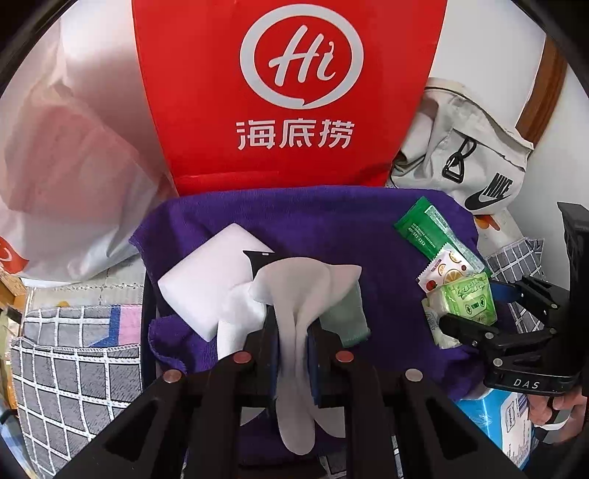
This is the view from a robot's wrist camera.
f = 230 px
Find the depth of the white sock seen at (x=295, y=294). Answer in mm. 111 mm
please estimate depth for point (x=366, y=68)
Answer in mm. 117 mm
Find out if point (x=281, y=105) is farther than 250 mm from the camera nope
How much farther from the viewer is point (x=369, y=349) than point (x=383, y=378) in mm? 97 mm
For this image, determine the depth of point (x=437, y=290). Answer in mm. 160 mm
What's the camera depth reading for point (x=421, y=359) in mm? 161 mm
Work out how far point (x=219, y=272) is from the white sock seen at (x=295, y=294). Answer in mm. 61 mm
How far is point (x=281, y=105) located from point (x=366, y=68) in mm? 72 mm
